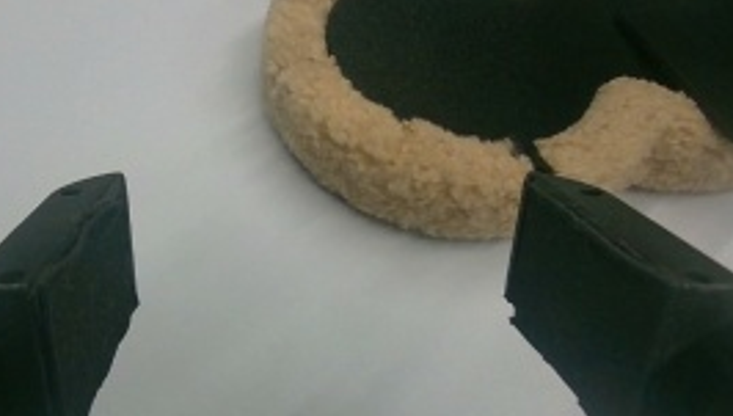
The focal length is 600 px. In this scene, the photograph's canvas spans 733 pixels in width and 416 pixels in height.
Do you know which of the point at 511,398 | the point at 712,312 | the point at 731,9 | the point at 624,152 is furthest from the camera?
the point at 731,9

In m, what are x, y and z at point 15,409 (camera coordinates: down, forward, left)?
(0.026, 0.071, 0.045)

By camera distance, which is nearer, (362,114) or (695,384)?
(695,384)

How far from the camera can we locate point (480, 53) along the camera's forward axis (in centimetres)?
20.7

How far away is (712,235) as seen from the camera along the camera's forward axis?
0.701 ft

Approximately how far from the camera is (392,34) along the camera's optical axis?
206 mm

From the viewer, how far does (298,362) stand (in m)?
0.154

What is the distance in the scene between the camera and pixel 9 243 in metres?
0.077

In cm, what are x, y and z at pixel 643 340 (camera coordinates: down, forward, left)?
(1.7, 8.2, -3.5)

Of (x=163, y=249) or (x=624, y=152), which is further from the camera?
(x=624, y=152)

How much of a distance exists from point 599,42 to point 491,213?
8.6 centimetres

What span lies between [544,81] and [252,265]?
11.1cm

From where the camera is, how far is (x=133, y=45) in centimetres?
21.9

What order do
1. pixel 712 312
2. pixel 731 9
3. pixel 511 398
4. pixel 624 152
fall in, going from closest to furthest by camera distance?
1. pixel 712 312
2. pixel 511 398
3. pixel 624 152
4. pixel 731 9

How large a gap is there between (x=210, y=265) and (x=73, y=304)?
9.0cm

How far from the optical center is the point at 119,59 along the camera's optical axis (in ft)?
0.698

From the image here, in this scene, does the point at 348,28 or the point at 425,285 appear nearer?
the point at 425,285

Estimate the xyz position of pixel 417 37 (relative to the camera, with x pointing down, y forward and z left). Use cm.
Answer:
(-5.7, 20.7, -1.6)

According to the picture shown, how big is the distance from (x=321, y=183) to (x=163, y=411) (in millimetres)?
86

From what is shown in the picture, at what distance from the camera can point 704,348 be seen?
8.0 centimetres

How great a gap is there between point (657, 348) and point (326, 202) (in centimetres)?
12.2

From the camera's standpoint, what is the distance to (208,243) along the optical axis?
17.1 centimetres

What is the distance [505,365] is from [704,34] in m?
0.148
